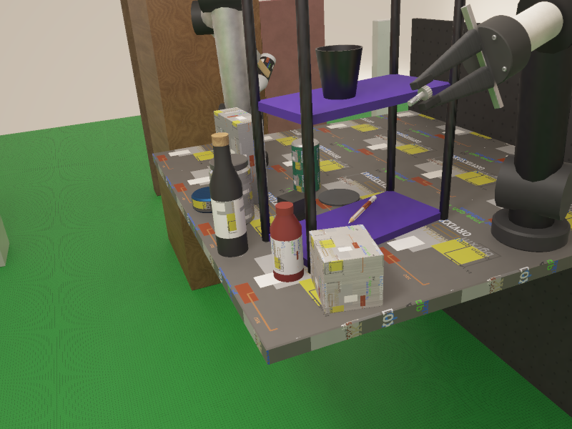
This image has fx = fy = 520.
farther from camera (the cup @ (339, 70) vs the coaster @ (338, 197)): coaster
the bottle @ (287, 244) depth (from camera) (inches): 33.9
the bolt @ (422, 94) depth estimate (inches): 20.1
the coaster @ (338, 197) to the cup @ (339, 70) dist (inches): 15.5
